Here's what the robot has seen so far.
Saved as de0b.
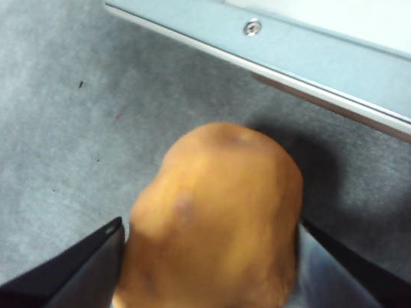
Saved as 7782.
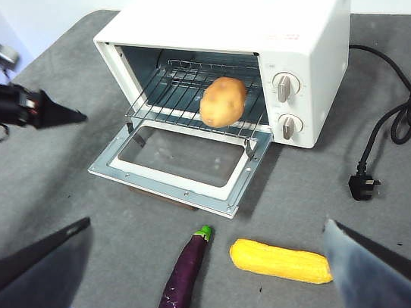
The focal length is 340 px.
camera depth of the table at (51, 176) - 679 mm
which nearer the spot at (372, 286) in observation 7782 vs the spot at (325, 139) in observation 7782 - the spot at (372, 286) in observation 7782
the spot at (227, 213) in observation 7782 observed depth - 471 mm
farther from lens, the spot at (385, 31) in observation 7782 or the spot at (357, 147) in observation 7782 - the spot at (385, 31) in observation 7782
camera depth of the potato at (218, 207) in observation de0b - 108 mm
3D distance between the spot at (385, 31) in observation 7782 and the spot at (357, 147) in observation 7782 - 316 mm
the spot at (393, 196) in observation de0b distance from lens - 132 mm
